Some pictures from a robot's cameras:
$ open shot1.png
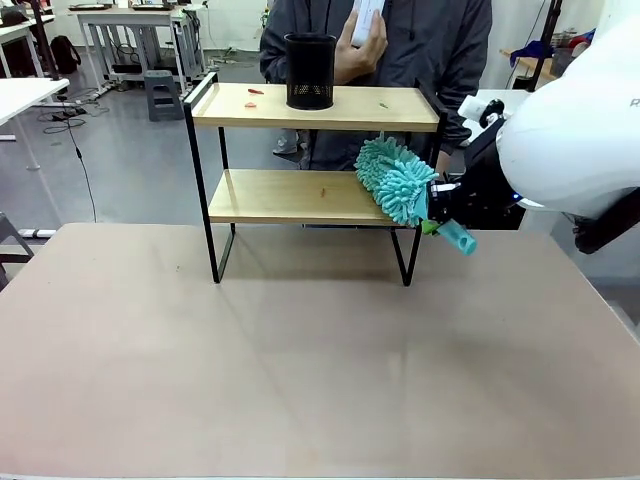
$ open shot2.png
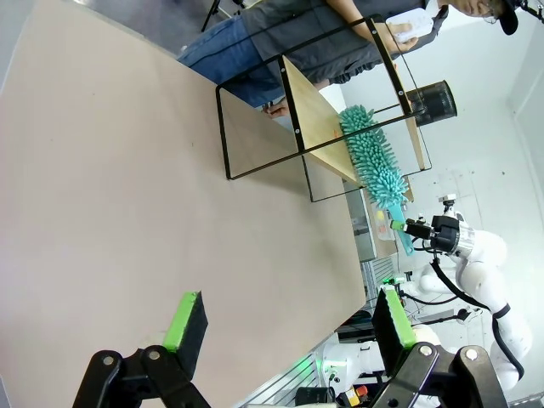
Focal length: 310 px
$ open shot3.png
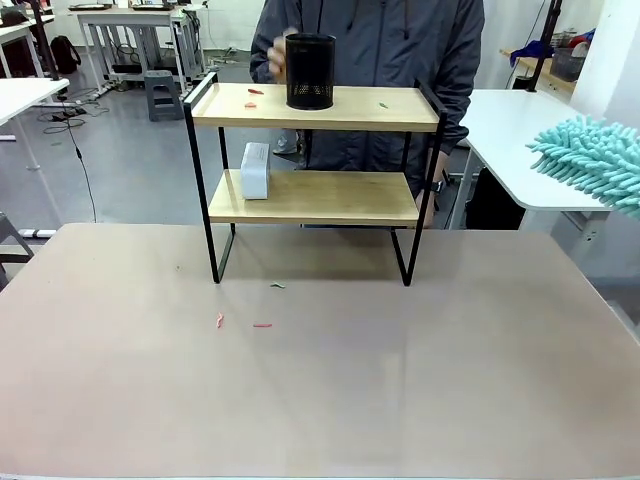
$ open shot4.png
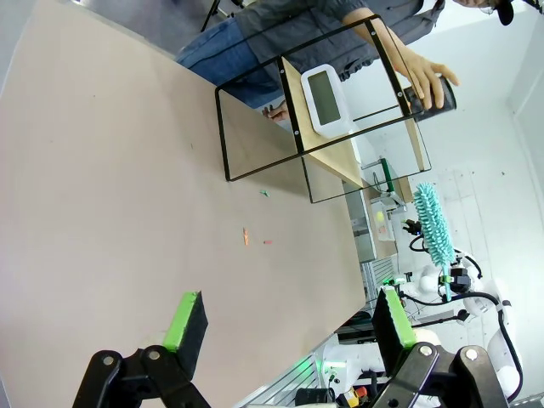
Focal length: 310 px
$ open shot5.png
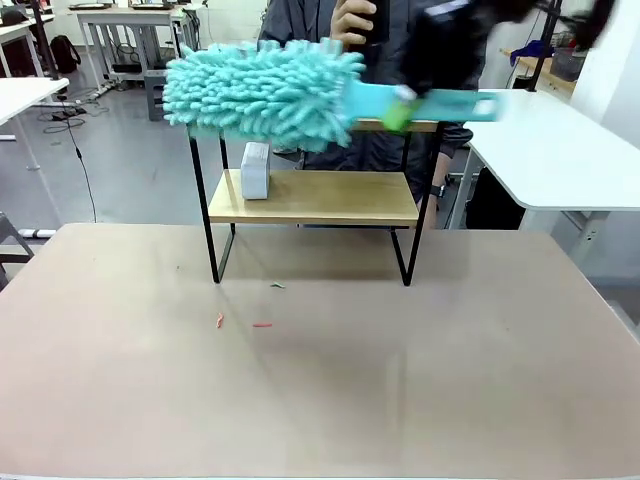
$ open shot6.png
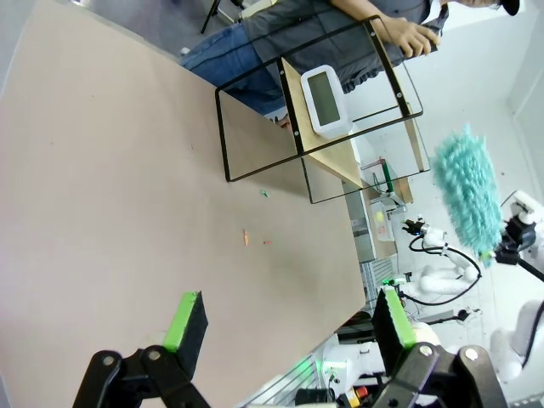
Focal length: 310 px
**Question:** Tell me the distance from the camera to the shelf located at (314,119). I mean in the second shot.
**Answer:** ~0.568 m

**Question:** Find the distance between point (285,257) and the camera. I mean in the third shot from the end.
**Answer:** ~0.684 m

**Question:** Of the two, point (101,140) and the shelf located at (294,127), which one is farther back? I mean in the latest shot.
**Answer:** The shelf located at (294,127)

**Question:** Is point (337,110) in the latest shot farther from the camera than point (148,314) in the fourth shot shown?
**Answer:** Yes

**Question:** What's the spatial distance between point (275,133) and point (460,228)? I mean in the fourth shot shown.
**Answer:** ~3.208 m

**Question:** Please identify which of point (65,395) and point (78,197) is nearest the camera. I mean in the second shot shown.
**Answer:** Point (65,395)

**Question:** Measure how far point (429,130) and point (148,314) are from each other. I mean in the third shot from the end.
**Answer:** ~3.831 m

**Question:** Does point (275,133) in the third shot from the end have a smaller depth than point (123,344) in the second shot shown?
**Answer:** No

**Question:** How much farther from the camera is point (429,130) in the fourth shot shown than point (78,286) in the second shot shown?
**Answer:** 3.090 m

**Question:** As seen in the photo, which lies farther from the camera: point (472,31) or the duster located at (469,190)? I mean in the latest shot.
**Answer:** Point (472,31)

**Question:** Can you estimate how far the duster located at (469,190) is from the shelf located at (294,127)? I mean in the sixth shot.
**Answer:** ~0.312 m

